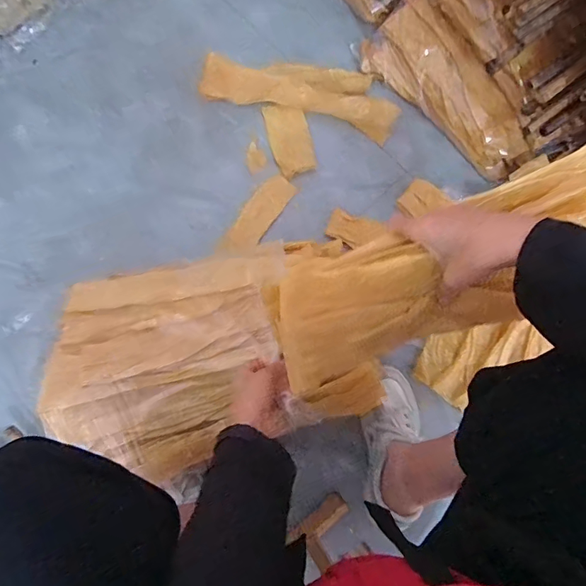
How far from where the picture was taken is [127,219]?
77.8 cm

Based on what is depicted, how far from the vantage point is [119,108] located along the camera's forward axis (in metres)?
0.844

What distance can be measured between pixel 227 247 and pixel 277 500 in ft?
1.487

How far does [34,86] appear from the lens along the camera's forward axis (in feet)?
2.723

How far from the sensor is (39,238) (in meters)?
0.781

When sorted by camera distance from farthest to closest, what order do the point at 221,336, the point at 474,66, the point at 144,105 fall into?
1. the point at 144,105
2. the point at 474,66
3. the point at 221,336

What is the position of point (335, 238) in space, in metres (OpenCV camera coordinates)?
(0.076, -0.098, 0.776)

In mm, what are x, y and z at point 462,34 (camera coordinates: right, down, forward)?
(292, -446, 750)

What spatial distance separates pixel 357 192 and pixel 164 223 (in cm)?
35.5

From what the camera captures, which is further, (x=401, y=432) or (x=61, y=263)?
(x=61, y=263)

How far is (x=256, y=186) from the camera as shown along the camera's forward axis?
0.801 meters

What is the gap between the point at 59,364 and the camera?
23.56 inches

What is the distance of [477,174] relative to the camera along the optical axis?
32.41 inches

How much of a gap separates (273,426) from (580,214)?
0.414 meters

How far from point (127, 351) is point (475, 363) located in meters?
0.549

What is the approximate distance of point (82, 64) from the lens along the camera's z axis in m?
0.855

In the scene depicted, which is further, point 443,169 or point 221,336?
point 443,169

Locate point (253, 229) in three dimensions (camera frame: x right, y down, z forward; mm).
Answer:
(-70, -113, 779)

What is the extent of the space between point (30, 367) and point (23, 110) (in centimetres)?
48.1

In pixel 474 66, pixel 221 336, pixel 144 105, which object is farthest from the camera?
pixel 144 105

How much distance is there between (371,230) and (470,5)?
40.1cm

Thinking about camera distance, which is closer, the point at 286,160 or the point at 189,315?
the point at 189,315

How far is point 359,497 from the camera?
0.705 m
